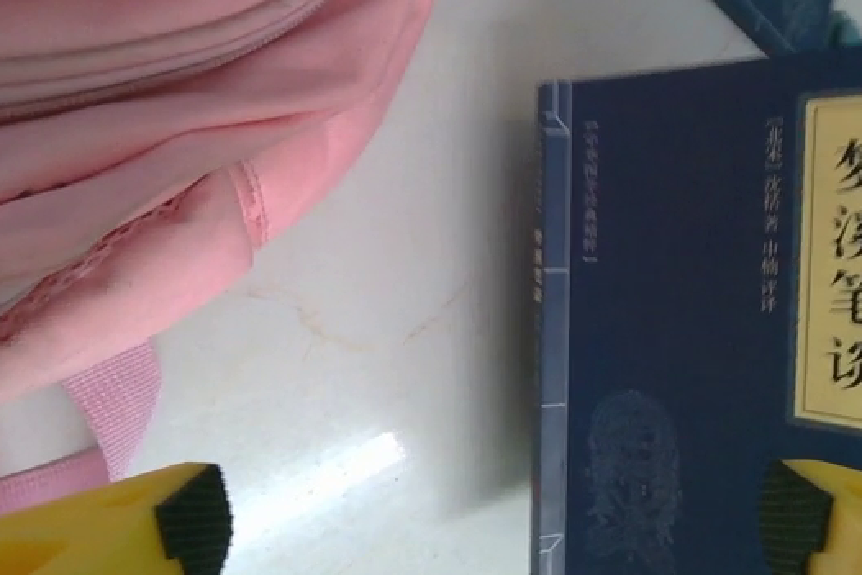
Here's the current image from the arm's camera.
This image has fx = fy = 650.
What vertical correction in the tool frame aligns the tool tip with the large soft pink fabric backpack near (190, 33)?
Up by 55 mm.
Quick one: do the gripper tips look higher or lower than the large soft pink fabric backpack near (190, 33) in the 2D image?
Lower.
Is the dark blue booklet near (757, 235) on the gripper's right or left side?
Right.
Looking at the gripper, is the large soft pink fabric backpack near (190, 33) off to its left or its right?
Left.
